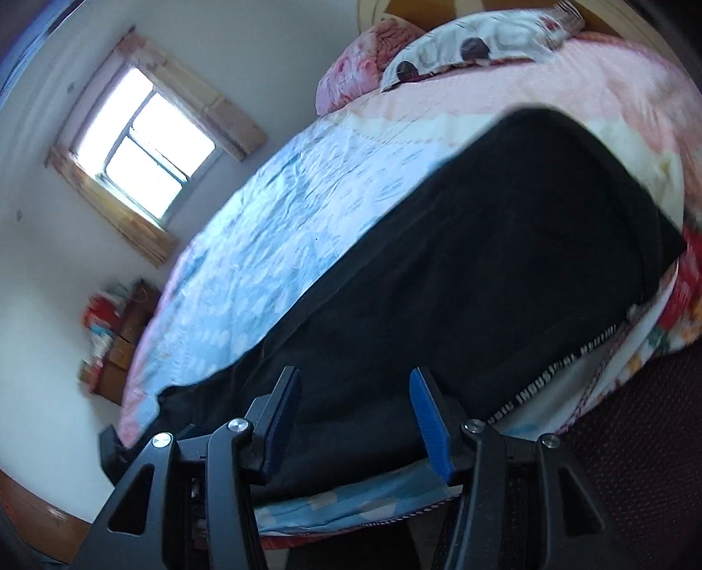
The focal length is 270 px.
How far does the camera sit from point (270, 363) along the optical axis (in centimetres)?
22.7

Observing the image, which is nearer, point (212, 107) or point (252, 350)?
point (252, 350)

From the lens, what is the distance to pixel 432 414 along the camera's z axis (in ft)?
0.264

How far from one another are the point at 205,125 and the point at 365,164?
2027 millimetres

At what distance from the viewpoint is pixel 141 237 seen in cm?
194.2

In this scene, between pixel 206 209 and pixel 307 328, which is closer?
pixel 307 328

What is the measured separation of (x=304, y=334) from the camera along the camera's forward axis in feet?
0.666

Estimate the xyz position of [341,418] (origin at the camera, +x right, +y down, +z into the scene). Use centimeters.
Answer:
(-0.6, 8.0, 14.9)

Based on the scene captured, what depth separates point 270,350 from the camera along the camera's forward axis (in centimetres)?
23.4

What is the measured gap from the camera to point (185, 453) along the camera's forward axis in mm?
60

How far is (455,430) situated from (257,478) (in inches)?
2.38

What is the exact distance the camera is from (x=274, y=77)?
1.679 meters

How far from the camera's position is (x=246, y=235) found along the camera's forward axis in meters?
0.625

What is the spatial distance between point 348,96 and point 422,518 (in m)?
1.258

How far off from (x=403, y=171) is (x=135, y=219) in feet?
8.676

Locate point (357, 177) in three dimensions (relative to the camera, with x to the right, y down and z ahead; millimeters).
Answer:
(10, -160, 380)

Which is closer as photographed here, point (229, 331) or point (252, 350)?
point (252, 350)
